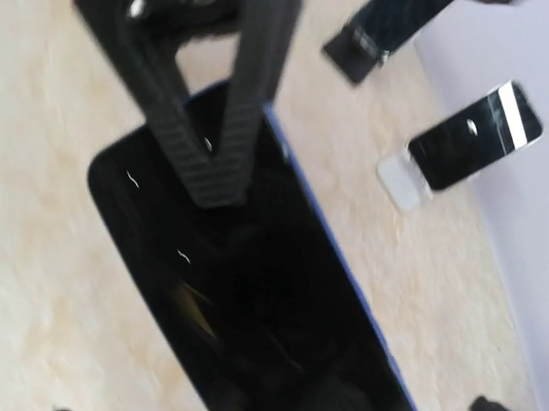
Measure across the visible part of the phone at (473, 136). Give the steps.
Physical size ≈ 6.7 cm
Edges: (460, 111), (489, 164)
Size in pixels = √((489 − 460)² + (164 − 111)²) = 60 px
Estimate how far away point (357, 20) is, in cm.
50.2
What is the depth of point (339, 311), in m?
0.139
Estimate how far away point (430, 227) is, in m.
0.531
